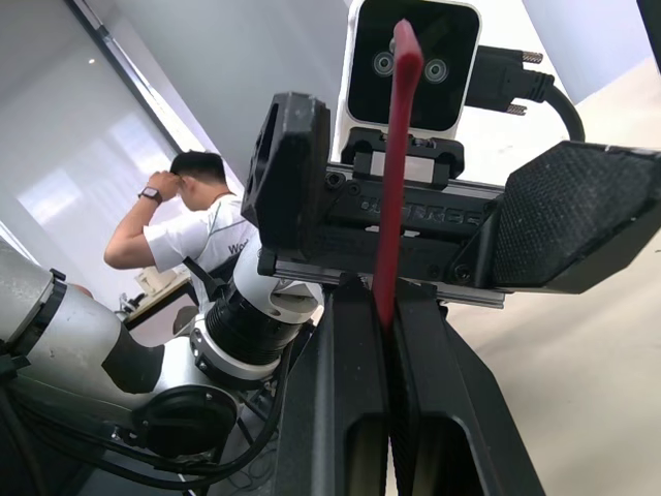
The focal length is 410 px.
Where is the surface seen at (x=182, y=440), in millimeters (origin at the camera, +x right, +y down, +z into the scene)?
(-101, 133, 272)

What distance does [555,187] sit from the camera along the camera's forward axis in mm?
80

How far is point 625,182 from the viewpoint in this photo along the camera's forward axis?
65 millimetres

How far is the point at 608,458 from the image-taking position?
17.5 centimetres

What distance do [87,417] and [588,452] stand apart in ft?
0.918

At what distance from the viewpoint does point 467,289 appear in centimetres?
12.4

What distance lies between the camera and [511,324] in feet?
0.935

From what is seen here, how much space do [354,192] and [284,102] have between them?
0.052m

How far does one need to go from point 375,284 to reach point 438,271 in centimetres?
5.1

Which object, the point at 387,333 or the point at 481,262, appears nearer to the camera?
the point at 387,333

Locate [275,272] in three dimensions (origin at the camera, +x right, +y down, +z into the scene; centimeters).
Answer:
(-1.9, 0.9, 13.4)

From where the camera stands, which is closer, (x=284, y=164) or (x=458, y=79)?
(x=284, y=164)

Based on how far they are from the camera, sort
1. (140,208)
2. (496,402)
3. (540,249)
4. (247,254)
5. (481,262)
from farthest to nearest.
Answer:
(140,208)
(247,254)
(481,262)
(540,249)
(496,402)

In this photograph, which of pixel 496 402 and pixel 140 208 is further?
pixel 140 208

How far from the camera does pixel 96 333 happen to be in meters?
0.248

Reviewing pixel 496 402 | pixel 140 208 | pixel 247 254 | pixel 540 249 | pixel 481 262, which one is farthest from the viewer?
pixel 140 208

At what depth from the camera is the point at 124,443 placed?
0.269 metres

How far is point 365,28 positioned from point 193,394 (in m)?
0.240

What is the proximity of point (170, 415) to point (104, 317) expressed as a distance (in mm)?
78

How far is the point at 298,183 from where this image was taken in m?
0.085

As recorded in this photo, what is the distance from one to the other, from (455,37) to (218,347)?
23.0cm

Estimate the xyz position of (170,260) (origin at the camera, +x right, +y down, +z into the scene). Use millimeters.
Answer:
(-403, 43, 1017)

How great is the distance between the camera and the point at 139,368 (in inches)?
10.53
